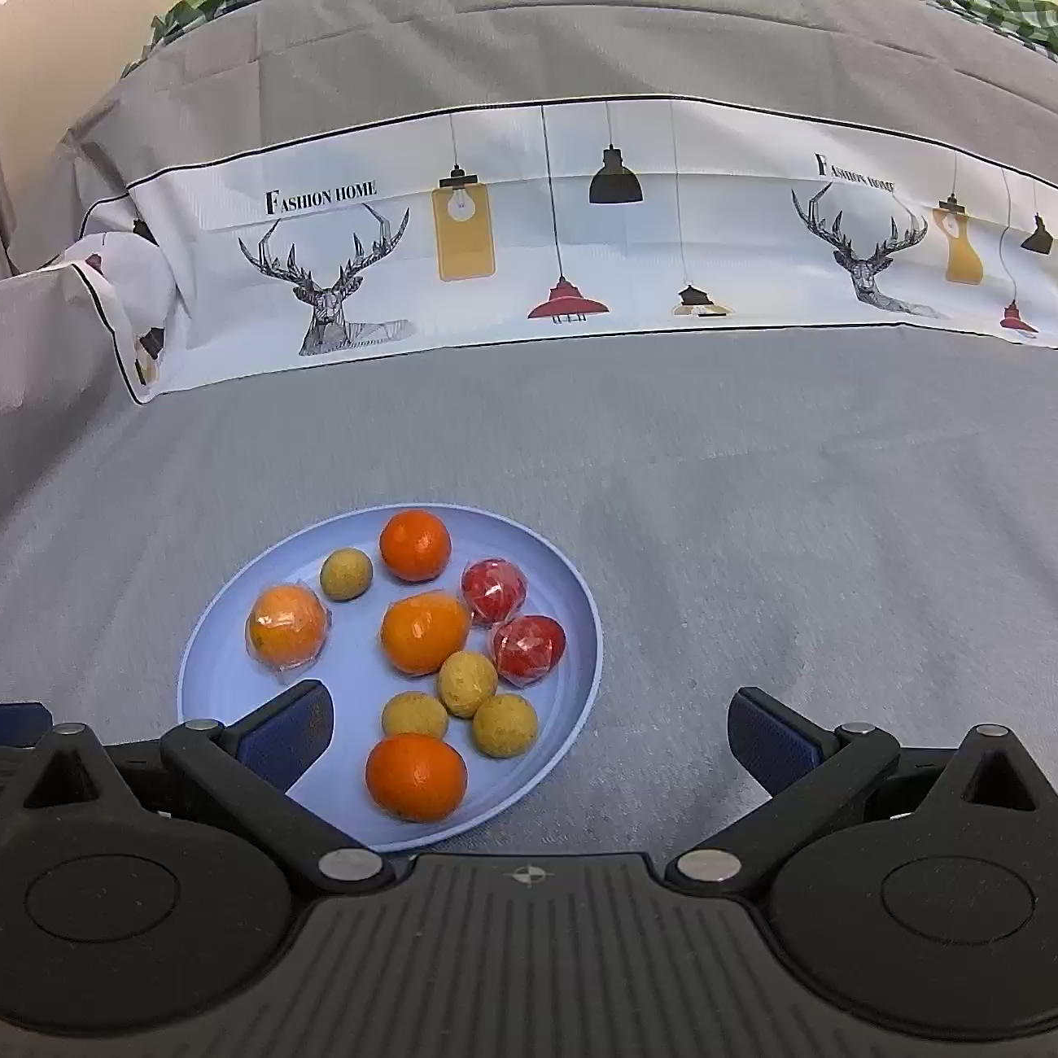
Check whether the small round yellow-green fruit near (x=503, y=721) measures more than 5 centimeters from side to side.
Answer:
no
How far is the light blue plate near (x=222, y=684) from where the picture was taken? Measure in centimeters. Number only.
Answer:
27.1
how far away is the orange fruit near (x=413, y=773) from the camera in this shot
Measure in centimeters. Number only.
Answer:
20.5
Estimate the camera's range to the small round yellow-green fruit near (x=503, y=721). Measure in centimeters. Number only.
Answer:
23.5
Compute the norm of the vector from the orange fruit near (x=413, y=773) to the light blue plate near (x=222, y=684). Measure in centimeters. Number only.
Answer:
13.1
